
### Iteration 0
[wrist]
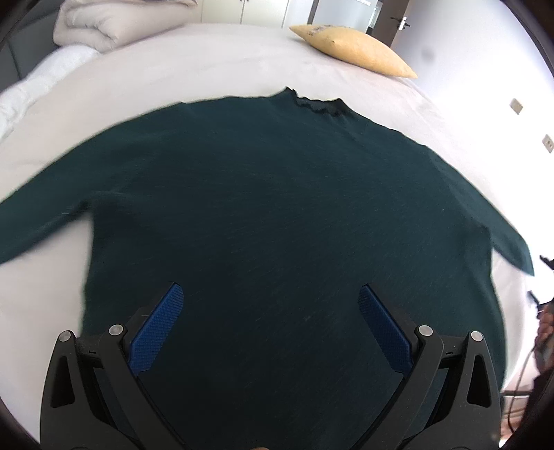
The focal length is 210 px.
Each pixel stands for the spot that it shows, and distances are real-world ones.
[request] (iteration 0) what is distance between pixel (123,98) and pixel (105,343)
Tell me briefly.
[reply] Roughly 0.427 m.

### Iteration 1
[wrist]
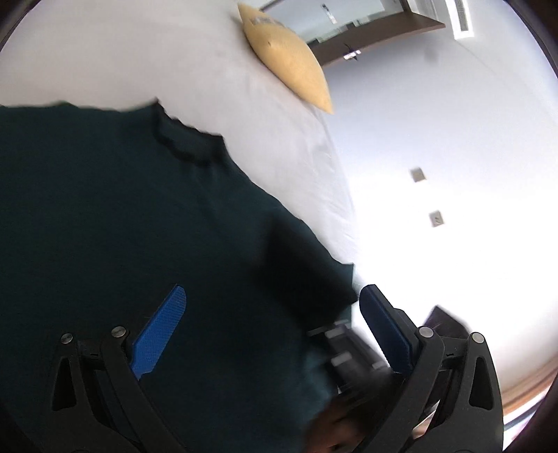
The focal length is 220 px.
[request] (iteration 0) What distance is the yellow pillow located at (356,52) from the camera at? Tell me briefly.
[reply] Roughly 0.477 m from the viewpoint.
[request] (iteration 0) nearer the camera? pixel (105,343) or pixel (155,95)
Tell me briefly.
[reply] Pixel (105,343), I think.
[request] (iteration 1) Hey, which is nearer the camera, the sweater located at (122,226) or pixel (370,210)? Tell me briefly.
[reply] The sweater located at (122,226).
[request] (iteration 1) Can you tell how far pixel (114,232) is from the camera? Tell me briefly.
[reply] About 0.131 m from the camera.
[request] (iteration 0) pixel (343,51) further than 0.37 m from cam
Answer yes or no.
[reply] yes
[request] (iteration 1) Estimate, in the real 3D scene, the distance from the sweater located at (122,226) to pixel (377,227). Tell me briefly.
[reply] approx 1.681 m
